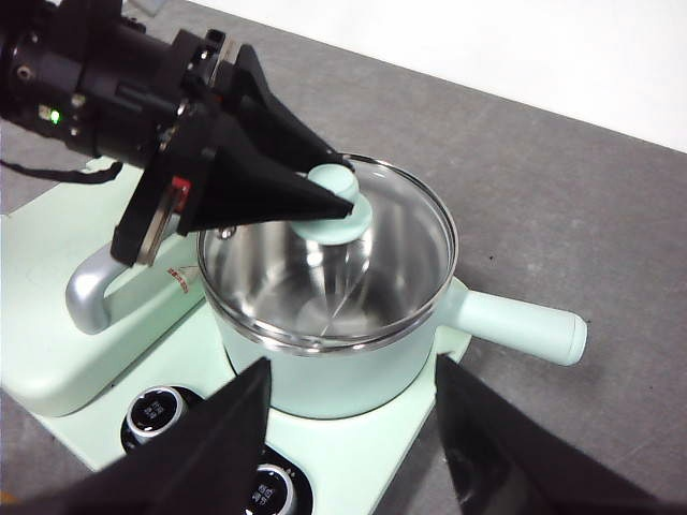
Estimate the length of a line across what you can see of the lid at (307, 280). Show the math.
Real size ~ 15.2 cm
Endpoints: (230, 321), (444, 209)
Size in the image = sqrt((444 - 230)**2 + (321 - 209)**2) = 242 px
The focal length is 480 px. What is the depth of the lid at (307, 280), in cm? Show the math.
Depth = focal length * real size / size in the image = 480 * 15.2 / 242 = 30.1 cm
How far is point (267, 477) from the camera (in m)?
0.270
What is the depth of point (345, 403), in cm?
30.0
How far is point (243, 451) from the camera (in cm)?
9.8
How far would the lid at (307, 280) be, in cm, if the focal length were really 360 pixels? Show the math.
Depth = focal length * real size / size in the image = 360 * 15.2 / 242 = 22.6 cm
